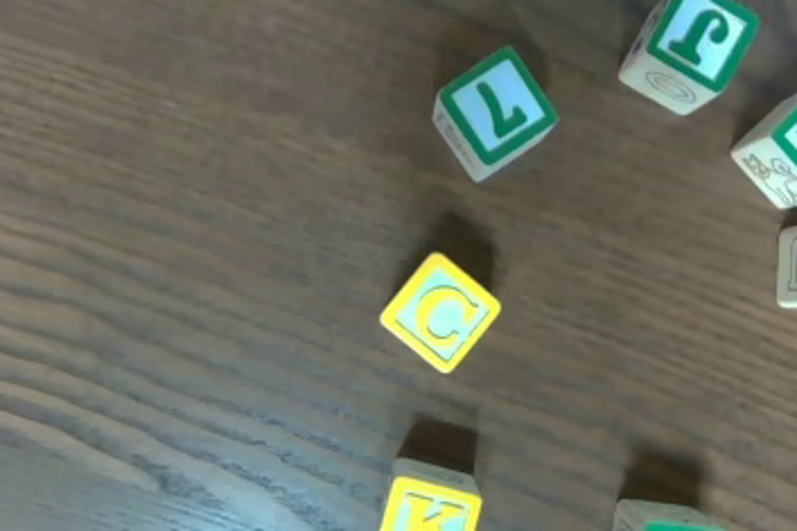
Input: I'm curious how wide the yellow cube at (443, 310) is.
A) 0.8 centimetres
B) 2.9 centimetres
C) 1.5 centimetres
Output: B)
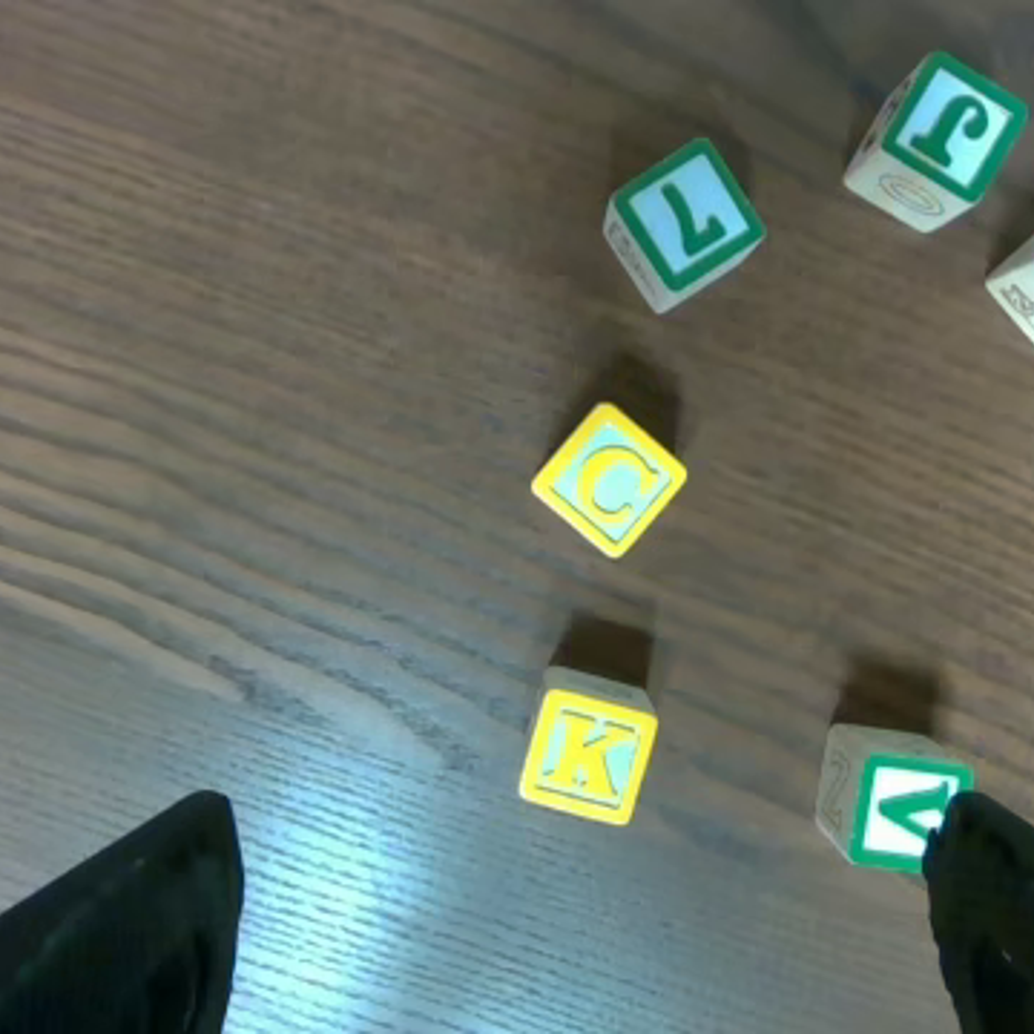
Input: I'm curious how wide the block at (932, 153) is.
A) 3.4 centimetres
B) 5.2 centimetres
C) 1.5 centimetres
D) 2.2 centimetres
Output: A)
